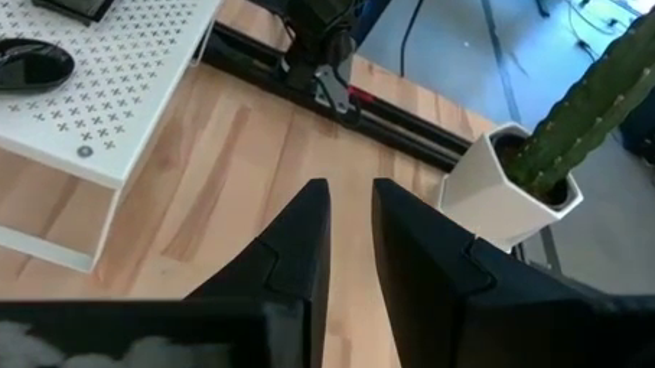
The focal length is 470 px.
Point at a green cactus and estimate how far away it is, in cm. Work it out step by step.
Pixel: (622, 77)
Opposite edges: (584, 73), (627, 113)
Apparent size = sqrt((627 - 584)^2 + (113 - 73)^2) = 59 px
Actual size: about 5.8 cm
Distance = focal length * actual size / apparent size = 470 * 5.8 / 59 = 46.2 cm
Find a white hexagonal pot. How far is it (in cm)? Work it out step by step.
Pixel: (486, 204)
Opposite edges: (466, 152), (541, 229)
Apparent size = sqrt((541 - 466)^2 + (229 - 152)^2) = 107 px
Actual size: about 12.3 cm
Distance = focal length * actual size / apparent size = 470 * 12.3 / 107 = 54.0 cm
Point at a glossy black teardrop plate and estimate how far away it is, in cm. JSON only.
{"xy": [16, 64], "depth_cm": 30.6}
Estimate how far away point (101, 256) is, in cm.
41.8
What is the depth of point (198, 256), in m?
0.457
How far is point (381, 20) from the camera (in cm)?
276.0
